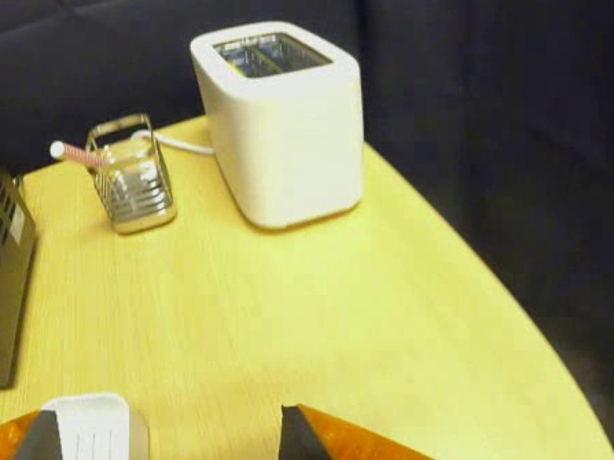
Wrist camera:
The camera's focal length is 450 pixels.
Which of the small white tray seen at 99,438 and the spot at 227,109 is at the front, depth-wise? It looks like the small white tray seen at 99,438 is nearer.
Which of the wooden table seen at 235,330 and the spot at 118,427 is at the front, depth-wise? It looks like the spot at 118,427 is nearer.
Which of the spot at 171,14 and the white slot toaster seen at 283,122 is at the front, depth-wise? It looks like the white slot toaster seen at 283,122 is nearer.
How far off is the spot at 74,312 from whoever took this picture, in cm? Somewhere near 36.5cm.
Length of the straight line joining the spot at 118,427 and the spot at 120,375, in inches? It's about 3.0in.
